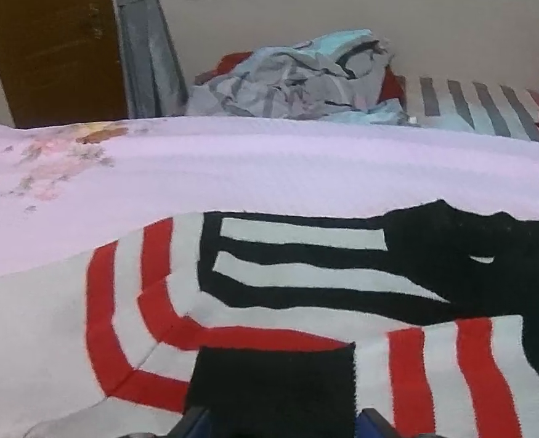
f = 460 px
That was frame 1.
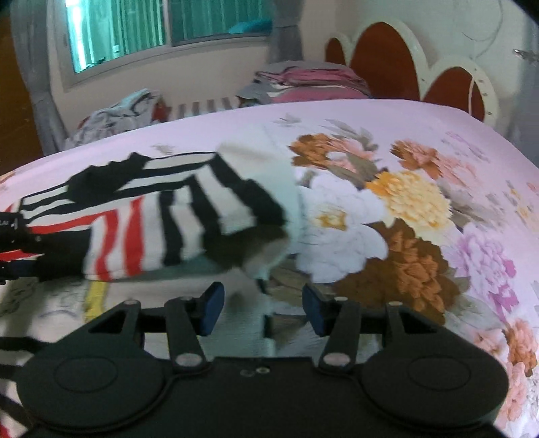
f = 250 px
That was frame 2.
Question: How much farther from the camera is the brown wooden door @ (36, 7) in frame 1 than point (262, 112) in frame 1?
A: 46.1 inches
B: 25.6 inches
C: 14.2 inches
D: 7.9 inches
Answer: B

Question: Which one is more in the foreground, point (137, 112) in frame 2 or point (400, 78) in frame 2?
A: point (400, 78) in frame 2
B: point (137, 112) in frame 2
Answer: A

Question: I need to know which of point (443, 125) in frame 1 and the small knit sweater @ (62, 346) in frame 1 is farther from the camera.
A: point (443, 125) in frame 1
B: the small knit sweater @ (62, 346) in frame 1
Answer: A

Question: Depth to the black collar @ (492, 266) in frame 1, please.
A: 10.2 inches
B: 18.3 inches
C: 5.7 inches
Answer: A

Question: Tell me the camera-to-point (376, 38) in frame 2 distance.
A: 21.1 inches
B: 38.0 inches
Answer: B

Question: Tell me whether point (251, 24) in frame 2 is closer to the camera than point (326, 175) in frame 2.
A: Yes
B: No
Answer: B

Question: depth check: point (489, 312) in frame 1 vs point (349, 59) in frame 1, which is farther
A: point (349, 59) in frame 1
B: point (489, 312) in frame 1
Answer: A

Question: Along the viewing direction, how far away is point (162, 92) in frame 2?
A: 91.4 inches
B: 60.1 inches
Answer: B

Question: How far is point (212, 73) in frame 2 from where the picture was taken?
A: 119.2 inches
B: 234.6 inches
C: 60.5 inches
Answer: C

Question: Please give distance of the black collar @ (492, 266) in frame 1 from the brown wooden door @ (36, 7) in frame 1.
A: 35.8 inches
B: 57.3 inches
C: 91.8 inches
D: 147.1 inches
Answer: C

